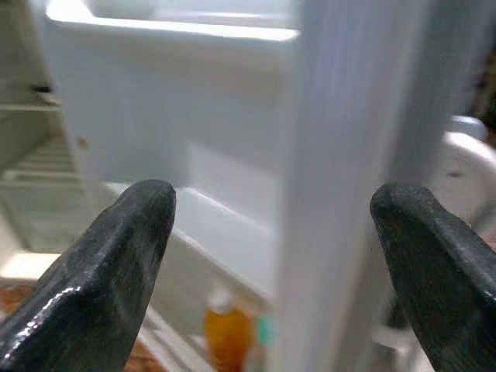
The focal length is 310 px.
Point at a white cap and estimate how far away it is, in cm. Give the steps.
Pixel: (221, 297)
Edges: (220, 287), (220, 314)
Apparent size = 314 − 287 = 27 px
Physical size ≈ 3.8 cm
Distance from the camera = focal length × physical size ÷ apparent size = 310 × 3.8 ÷ 27 = 43.6 cm
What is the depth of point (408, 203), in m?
0.083
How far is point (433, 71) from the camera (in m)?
0.184
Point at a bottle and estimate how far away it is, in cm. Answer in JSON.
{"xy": [228, 325], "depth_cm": 43.0}
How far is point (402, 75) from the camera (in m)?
0.180
